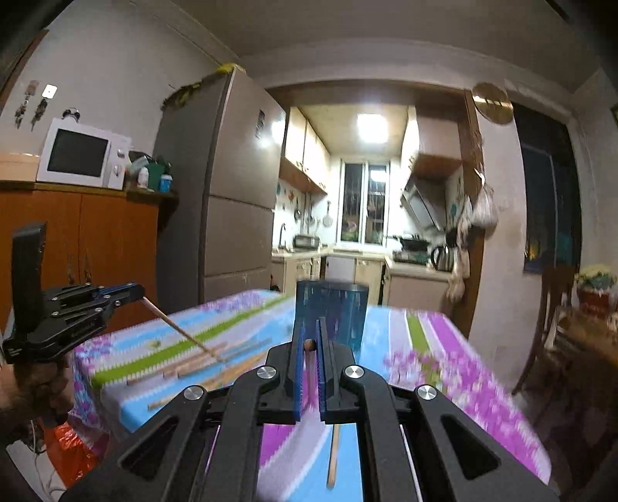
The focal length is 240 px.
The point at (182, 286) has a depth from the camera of 1014 mm.
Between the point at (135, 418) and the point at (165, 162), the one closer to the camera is the point at (135, 418).
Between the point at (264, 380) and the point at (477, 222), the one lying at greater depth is the point at (477, 222).
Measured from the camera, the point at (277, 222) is 2882 mm away.
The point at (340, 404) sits 68 mm from the camera.
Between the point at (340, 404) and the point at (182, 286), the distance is 1125 mm.
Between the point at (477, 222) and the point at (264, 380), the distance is 1486 mm.
